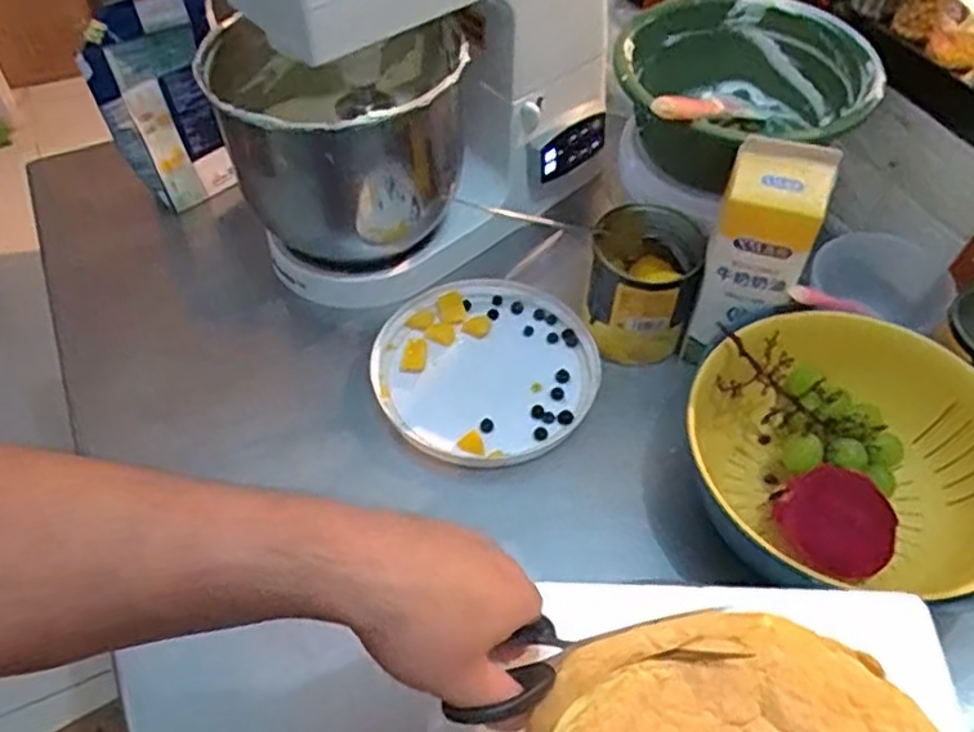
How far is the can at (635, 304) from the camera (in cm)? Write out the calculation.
Edges: (645, 204), (645, 365)
Real size ≈ 14.9 cm
Apparent size = 365 − 204 = 161 px
Focal length ≈ 810 px
Distance = focal length × real size / apparent size = 810 × 14.9 / 161 = 75.0 cm
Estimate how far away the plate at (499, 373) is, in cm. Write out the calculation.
Edges: (368, 371), (602, 371)
Real size ≈ 21.8 cm
Apparent size = 602 − 368 = 234 px
Distance = focal length × real size / apparent size = 810 × 21.8 / 234 = 75.5 cm
